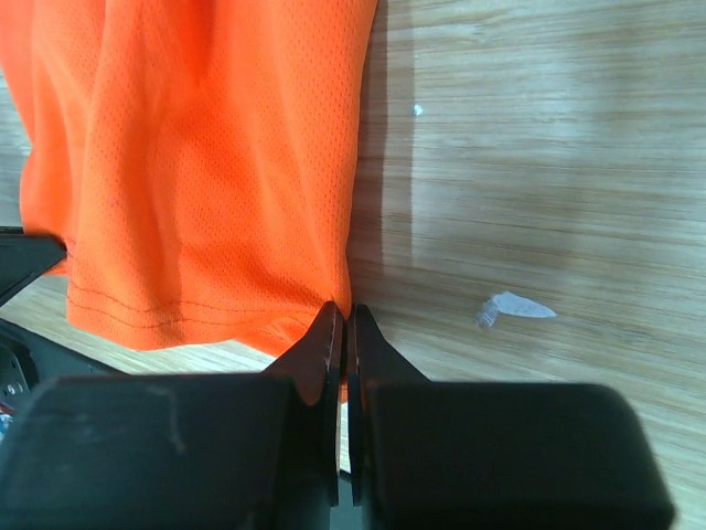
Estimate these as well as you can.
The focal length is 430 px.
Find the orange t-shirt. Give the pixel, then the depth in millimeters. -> [211, 155], 155 mm
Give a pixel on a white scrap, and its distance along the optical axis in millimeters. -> [510, 306], 123 mm
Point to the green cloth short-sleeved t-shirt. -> Not in this picture.
